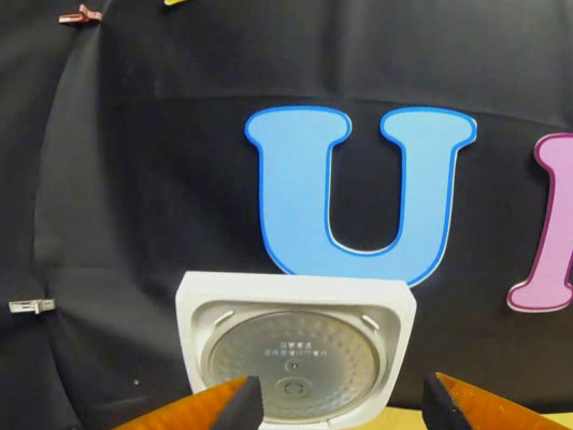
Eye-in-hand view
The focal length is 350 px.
Query: what is distance of the surface at <450, 85> to the camera
Options: 31.0 inches | 16.2 inches
Result: 16.2 inches
Query: what is distance of the surface at <532, 361> to the camera
Options: 17.1 inches | 26.6 inches | 41.2 inches
Result: 17.1 inches
Query: what is distance of the surface at <224, 65> to the camera
Options: 21.3 inches | 10.1 inches
Result: 21.3 inches
Query: what is distance of the surface at <442, 234> to the camera
Options: 17.6 inches | 9.7 inches
Result: 17.6 inches
Query: what is distance of the surface at <166, 373> to the camera
Options: 14.4 inches | 20.2 inches | 28.3 inches
Result: 28.3 inches
Query: what is distance of the surface at <549, 49> to the camera
Options: 35.8 inches | 58.7 inches | 13.3 inches | 21.9 inches
Result: 13.3 inches
Query: If I'm looking through this camera, how far away is the surface at <143, 268>?
Options: 27.6 inches | 47.2 inches
Result: 27.6 inches
